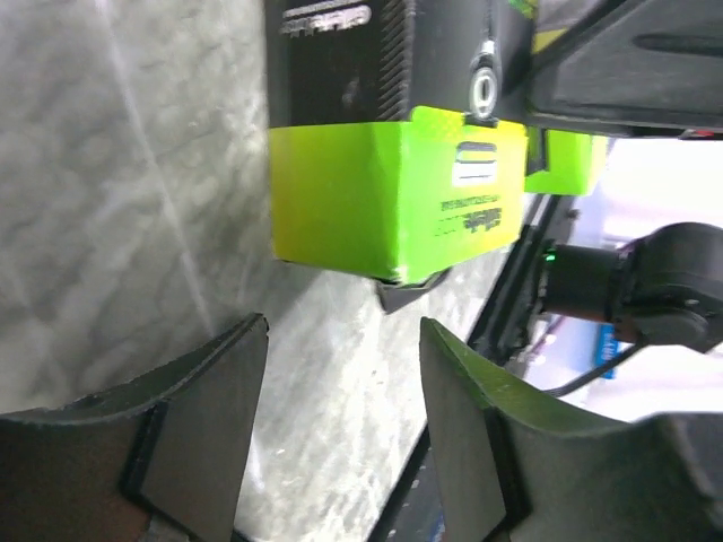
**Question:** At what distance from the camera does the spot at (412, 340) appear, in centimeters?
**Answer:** 25

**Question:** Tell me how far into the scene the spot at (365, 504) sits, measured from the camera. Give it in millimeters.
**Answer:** 235

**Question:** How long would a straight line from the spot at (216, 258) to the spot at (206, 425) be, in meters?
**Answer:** 0.06

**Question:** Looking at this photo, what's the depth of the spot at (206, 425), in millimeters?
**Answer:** 93

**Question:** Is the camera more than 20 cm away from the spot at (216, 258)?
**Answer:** nope

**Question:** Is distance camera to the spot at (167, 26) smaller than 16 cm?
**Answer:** yep

